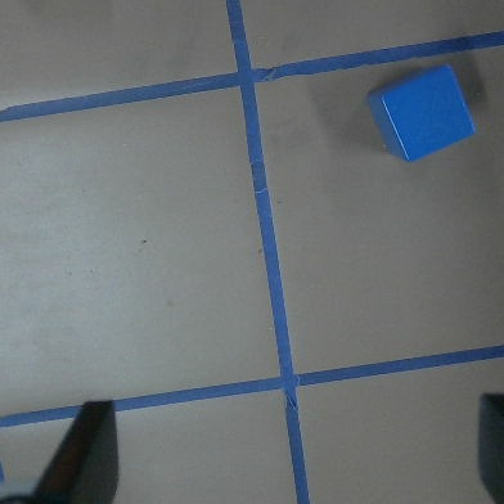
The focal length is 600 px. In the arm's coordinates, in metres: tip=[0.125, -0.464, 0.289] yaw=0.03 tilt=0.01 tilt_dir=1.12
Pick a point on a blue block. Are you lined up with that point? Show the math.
Blue block: at (422, 117)
Where the gripper would land: (265, 230)
Offset right in the image ≈ 0.103 m
Offset up in the image ≈ 0.082 m
Image right, in the arm's axes = (cos(yaw), sin(yaw)) = (cos(0.03), sin(0.03)) = (1.000, 0.030)
Image up, in the arm's axes = (-sin(yaw), cos(yaw)) = (-0.030, 1.000)
Move = offset right × image right + offset up × image up = 0.103 × (1.000, 0.030) + 0.082 × (-0.030, 1.000) = (0.101, 0.085) m
New position = tip + move = (0.125, -0.464) + (0.101, 0.085) = (0.226, -0.379) m
Distance to move = √(0.101² + 0.085²) = 0.132 m
Lined up (within 0.02 m)? 0.132 ≥ 0.02, so no
